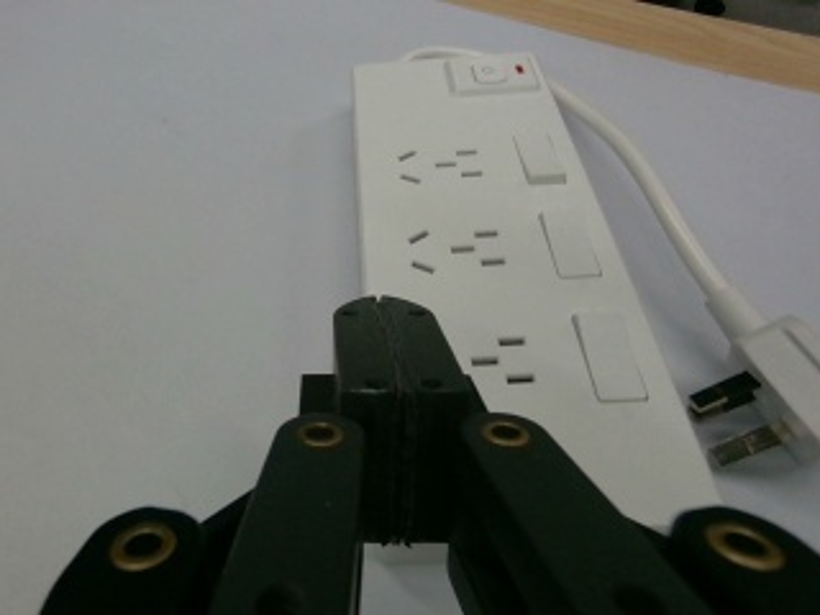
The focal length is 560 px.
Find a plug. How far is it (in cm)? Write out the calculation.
Location: (813, 401)
Edges: (757, 326), (803, 462)
Apparent size = √((803 - 757)² + (462 - 326)²) = 144 px
Actual size ≈ 4.0 cm
Depth = focal length × actual size / apparent size = 560 × 4.0 / 144 = 15.6 cm
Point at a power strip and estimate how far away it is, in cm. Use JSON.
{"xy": [485, 244], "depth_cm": 19.1}
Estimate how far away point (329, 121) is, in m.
0.282
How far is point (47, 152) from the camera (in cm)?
28.5
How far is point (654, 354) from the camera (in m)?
0.161
